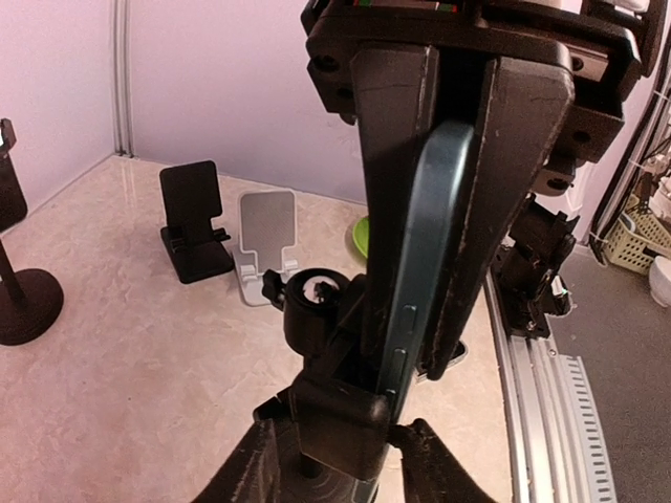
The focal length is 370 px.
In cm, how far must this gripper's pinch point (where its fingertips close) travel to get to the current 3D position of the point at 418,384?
28.8

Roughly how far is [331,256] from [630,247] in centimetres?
60.0

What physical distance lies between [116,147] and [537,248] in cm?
80.6

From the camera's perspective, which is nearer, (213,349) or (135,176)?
(213,349)

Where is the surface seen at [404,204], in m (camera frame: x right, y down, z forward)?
(0.014, -0.010, 0.078)

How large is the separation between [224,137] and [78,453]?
592 mm

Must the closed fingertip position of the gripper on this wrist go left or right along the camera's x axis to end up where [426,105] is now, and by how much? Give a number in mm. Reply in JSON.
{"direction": "right", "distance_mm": 18}

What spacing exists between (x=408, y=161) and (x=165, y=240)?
1.498 ft

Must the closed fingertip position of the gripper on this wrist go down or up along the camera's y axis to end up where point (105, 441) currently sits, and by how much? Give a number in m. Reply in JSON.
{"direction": "down", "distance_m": 0.112}

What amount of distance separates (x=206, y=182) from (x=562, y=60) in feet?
1.313

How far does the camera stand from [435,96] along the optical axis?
7.7cm

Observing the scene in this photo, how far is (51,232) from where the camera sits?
0.435m

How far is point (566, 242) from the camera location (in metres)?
0.397

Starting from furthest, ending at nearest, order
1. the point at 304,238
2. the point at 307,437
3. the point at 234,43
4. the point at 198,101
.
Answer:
the point at 198,101, the point at 234,43, the point at 304,238, the point at 307,437

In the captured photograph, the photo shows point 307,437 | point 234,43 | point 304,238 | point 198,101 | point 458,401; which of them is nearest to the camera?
point 307,437

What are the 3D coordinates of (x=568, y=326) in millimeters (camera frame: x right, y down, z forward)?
(334, 107, 454)

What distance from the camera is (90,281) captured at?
1.257 feet

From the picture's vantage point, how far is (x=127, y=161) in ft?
2.051

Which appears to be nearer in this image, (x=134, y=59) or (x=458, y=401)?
(x=458, y=401)

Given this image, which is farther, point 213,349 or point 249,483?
point 213,349

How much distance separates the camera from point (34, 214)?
0.457 m

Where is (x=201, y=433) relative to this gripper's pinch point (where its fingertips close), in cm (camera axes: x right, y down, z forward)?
(-11.7, 10.4, 18.3)

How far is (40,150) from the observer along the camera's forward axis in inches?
18.36

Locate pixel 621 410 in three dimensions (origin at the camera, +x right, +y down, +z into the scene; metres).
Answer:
(0.361, 0.200, 0.342)

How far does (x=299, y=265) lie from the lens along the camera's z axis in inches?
18.67

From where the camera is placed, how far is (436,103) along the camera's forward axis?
0.078 metres

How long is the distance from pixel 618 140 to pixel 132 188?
0.882 meters
